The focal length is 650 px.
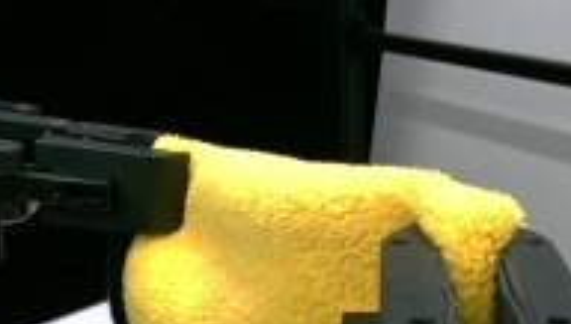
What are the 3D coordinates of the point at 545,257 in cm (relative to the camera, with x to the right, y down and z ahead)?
(3.8, 1.4, 9.0)

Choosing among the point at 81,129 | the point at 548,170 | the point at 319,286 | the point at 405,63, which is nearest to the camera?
the point at 319,286

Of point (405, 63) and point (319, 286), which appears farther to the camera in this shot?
point (405, 63)

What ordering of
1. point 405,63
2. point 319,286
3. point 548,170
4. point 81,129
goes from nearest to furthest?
1. point 319,286
2. point 81,129
3. point 548,170
4. point 405,63

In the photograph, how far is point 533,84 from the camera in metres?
1.582

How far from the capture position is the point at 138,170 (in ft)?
0.610

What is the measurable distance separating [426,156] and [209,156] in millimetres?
1809

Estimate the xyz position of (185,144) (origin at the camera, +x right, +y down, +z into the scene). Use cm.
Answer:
(-2.8, -0.5, 19.9)

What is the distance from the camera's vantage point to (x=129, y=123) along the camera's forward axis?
1592 millimetres

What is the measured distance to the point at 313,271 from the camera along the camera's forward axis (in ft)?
0.451

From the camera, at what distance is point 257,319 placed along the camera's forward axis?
153 millimetres

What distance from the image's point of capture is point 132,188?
18.7cm

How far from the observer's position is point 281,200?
0.497 feet

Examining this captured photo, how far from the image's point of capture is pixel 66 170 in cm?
19.0

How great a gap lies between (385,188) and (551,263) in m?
0.041

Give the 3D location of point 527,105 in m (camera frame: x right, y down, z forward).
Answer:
(0.623, -0.149, 1.609)

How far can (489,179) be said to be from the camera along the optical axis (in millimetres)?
1770

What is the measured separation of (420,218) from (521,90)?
64.00 inches

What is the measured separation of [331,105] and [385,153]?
422 millimetres

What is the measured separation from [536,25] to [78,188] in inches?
60.18

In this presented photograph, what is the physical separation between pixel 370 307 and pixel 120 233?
0.108 metres

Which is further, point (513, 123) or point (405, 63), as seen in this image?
point (405, 63)

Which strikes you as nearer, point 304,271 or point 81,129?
point 304,271
